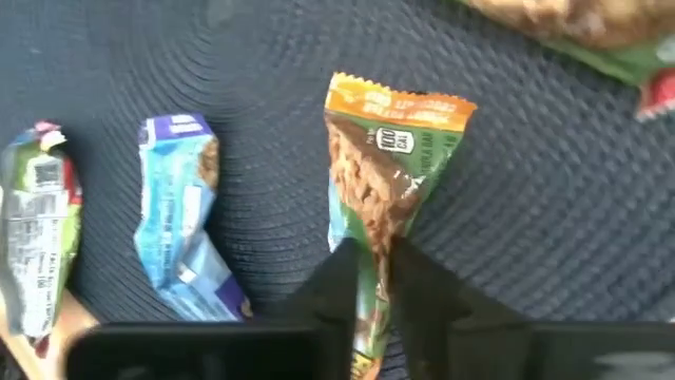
If I'm looking through this camera, how far away is point (426, 355)?
A. 2.2 cm B. 6.8 cm C. 3.9 cm
=> B
Ranking point (219, 226) and the orange-brown-green bar located at (385, 168) by distance from the camera, which comes out farther?
A. the orange-brown-green bar located at (385, 168) B. point (219, 226)
=> B
How far does point (80, 178) lie from the point of view of this shot?
A. 28.5 cm B. 8.0 cm C. 12.2 cm D. 18.7 cm
=> D
Can you measure the orange-brown-green bar located at (385, 168) to point (219, 226)?
A. 9.8 cm B. 15.6 cm C. 6.1 cm D. 3.8 cm
=> A
Tell me the distance from the camera to point (262, 246).
A. 15.4 cm B. 9.1 cm C. 3.2 cm D. 5.4 cm
=> A
When you look at this picture and think about how far things are from the camera, which would you say is nearer, point (79, 228) or point (326, 288)?
A. point (326, 288) B. point (79, 228)
=> A
